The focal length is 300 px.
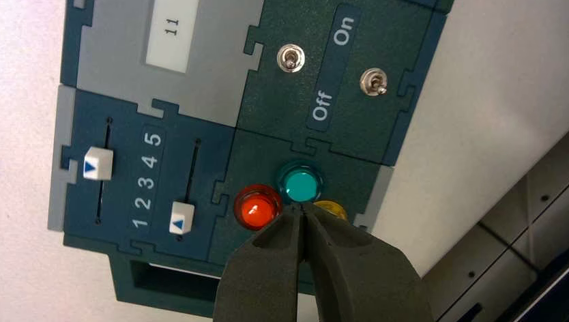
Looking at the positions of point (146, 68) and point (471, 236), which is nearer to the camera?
point (146, 68)

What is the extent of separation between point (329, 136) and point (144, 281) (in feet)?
0.57

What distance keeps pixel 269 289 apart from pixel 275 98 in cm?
13.7

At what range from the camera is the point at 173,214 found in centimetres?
18.9

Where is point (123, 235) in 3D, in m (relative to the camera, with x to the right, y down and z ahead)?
(-0.113, 0.053, 0.205)

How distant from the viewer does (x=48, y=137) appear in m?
0.27

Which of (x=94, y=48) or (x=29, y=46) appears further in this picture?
(x=29, y=46)

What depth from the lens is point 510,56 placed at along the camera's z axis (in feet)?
0.91

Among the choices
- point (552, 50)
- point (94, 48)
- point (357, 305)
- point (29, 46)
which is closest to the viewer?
point (357, 305)

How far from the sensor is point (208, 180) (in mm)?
199

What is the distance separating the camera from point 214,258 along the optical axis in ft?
0.70

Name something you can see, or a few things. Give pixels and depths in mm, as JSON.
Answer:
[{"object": "twin", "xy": [374, 81], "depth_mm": 188}, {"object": "top switch", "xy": [292, 59], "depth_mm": 183}]

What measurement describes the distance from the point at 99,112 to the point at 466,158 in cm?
32.3

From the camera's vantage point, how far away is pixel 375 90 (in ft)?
0.62

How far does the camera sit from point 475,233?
1.247ft

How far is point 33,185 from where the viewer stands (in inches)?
11.16

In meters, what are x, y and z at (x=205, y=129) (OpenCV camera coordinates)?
(-0.051, -0.021, 0.191)

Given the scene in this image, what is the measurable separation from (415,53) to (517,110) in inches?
7.11
